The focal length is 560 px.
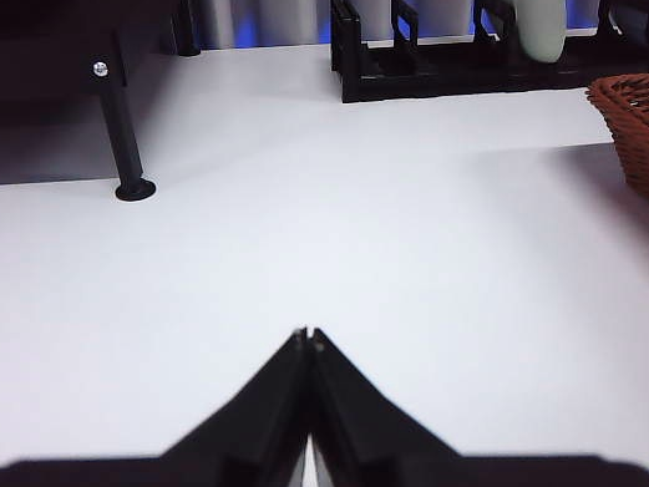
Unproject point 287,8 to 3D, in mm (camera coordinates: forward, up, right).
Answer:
(718, 301, -48)

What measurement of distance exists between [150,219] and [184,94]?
0.839ft

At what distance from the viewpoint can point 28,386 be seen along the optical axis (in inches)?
10.14

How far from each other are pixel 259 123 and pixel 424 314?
0.938ft

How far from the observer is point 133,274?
1.072ft

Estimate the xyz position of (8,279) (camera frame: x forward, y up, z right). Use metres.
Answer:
(0.325, -0.021, -0.184)

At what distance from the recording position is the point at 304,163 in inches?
17.51

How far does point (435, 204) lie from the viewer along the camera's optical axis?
386mm

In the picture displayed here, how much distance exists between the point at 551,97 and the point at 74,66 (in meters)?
0.425

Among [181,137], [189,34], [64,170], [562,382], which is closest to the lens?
[562,382]

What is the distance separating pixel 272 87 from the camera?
1.956 feet

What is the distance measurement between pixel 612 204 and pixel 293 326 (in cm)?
23.5

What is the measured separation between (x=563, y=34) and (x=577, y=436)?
42.5 centimetres

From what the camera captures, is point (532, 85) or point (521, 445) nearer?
point (521, 445)

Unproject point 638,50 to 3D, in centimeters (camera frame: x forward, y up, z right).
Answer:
(60.3, 20.3, 32.9)

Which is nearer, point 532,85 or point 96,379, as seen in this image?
point 96,379

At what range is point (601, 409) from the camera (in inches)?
9.60

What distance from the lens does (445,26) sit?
75.2 cm

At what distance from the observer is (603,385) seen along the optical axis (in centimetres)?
25.4

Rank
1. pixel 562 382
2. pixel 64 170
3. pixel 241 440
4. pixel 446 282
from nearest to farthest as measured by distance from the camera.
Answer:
pixel 241 440
pixel 562 382
pixel 446 282
pixel 64 170

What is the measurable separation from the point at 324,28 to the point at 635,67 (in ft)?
1.228

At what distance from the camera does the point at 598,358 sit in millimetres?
267
